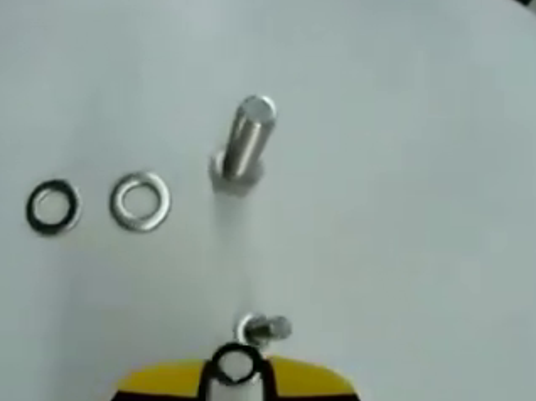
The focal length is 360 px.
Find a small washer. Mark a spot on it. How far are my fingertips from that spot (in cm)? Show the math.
Where the fingertips would meet: at (235, 366), depth ~ 12.5 cm
Small washer: at (132, 181), depth ~ 21.0 cm
Forward = object depth - fingertip depth = 21.0 - 12.5 = 8.5 cm
Right of the fingertips ~ -6.0 cm
Down from the fingertips ~ -7.5 cm
Total distance = sqrt(forward**2 + right**2 + down**2) = sqrt(8.5**2 + (-6.0)**2 + (-7.5)**2) = 12.8 cm
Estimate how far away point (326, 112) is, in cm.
25.1
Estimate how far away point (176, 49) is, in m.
0.255
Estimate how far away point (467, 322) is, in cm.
20.3
